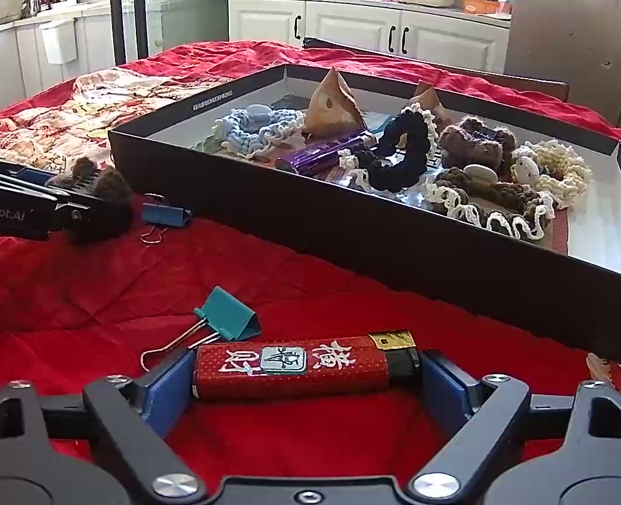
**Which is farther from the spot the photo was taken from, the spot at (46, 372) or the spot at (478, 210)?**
the spot at (478, 210)

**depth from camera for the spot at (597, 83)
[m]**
about 1.04 m

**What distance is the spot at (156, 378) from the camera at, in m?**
about 0.11 m

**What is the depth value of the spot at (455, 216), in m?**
about 0.23 m

